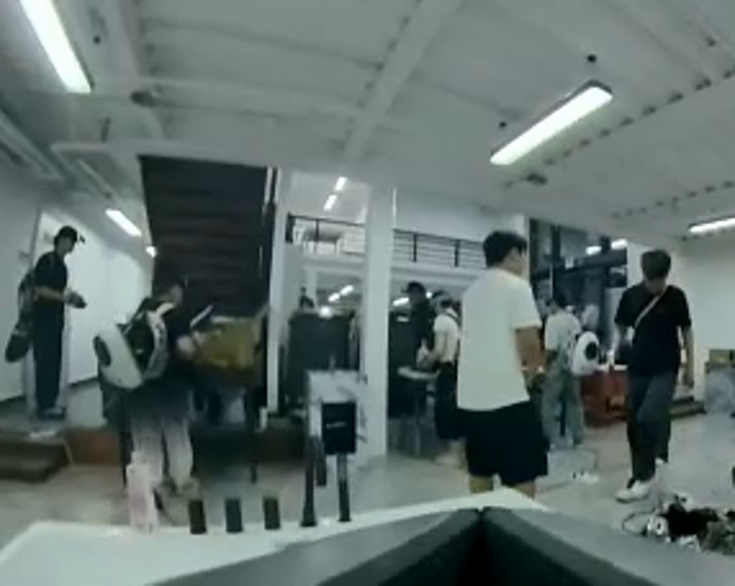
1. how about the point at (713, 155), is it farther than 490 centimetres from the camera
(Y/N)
N
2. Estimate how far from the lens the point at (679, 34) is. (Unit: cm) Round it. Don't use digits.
one hundred sixty-two centimetres
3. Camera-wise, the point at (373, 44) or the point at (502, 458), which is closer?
the point at (502, 458)
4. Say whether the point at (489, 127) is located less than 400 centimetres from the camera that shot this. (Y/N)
Y
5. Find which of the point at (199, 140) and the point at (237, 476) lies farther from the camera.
the point at (199, 140)
